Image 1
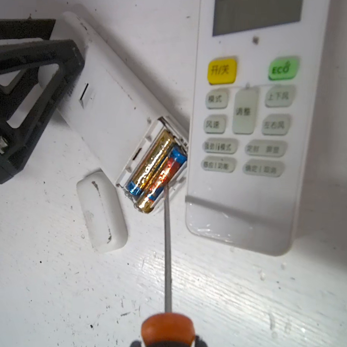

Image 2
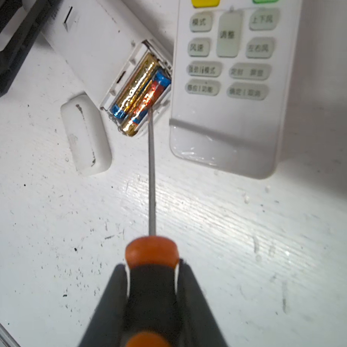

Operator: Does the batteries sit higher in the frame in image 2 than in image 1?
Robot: yes
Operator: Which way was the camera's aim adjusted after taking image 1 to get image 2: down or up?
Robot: down
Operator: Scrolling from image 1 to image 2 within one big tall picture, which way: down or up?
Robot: down
